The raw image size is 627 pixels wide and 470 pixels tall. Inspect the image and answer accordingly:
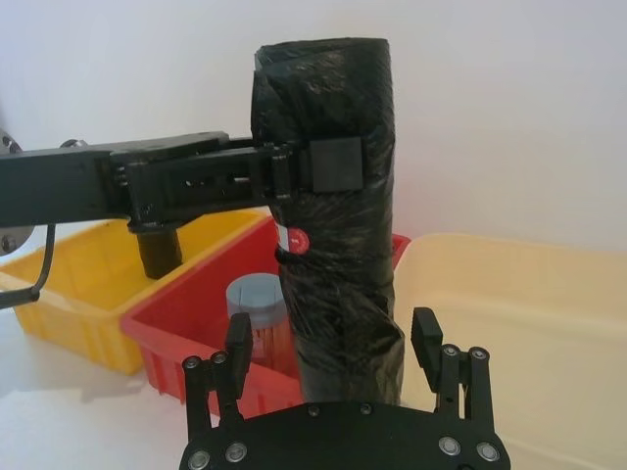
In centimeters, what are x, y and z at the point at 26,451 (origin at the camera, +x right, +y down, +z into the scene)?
(-20.6, 15.5, 27.4)

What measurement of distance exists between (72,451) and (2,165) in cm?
23.6

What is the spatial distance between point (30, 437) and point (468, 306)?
0.391 m

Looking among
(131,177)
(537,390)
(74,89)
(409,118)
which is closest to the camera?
(131,177)

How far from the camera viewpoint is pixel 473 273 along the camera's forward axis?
0.393 m

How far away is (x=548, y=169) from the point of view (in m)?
0.404

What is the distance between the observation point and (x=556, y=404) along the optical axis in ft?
0.961

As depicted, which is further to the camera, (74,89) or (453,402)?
(74,89)

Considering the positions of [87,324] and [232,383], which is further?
[87,324]

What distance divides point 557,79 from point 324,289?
35.7 centimetres

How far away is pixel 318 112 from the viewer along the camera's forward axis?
0.427 feet

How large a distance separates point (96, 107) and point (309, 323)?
23.72 inches

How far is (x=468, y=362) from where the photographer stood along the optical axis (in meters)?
0.142

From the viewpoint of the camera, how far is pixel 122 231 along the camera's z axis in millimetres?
476

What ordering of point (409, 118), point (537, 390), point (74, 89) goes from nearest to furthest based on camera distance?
1. point (537, 390)
2. point (409, 118)
3. point (74, 89)

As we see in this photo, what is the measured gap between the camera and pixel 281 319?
300mm

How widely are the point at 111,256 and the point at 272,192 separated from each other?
412 millimetres

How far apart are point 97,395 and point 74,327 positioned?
0.196 ft

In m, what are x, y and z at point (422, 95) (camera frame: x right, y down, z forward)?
(0.117, -0.152, 0.418)

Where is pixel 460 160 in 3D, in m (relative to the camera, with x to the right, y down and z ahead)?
(0.163, -0.084, 0.431)

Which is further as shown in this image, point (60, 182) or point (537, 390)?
point (537, 390)

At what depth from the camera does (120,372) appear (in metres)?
0.331

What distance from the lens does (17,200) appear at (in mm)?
133
